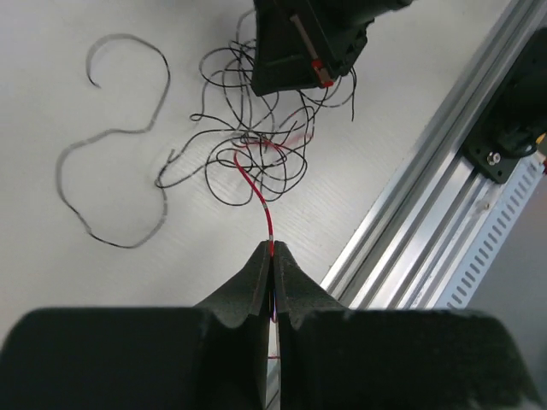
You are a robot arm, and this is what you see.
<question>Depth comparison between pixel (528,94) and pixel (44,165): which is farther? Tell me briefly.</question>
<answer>Pixel (528,94).</answer>
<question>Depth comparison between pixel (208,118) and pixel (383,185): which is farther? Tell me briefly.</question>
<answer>Pixel (383,185).</answer>
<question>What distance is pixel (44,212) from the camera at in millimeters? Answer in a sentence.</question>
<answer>It's roughly 270 mm from the lens.</answer>
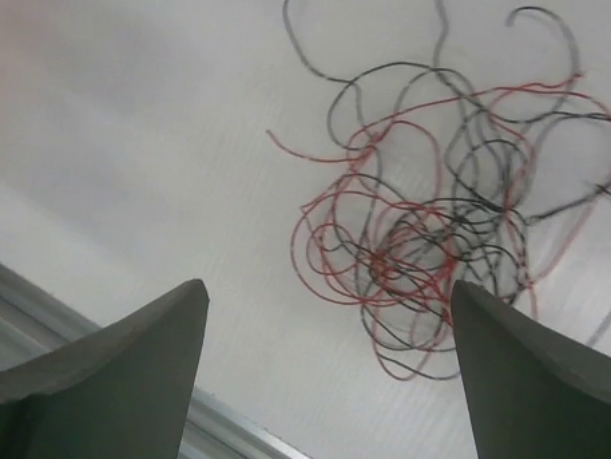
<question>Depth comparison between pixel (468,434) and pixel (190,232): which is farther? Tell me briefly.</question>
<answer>Pixel (190,232).</answer>
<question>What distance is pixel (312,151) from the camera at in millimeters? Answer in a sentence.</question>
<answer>It's roughly 344 mm from the lens.</answer>
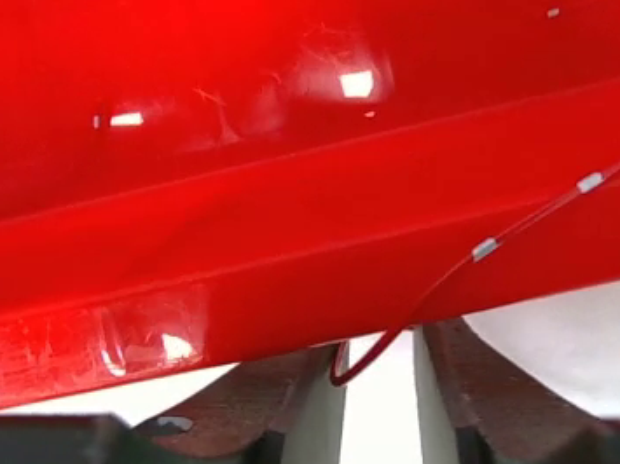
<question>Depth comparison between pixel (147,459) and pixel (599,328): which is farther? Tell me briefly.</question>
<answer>Pixel (599,328).</answer>
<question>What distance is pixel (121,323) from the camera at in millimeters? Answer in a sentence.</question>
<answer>It's roughly 100 mm from the lens.</answer>
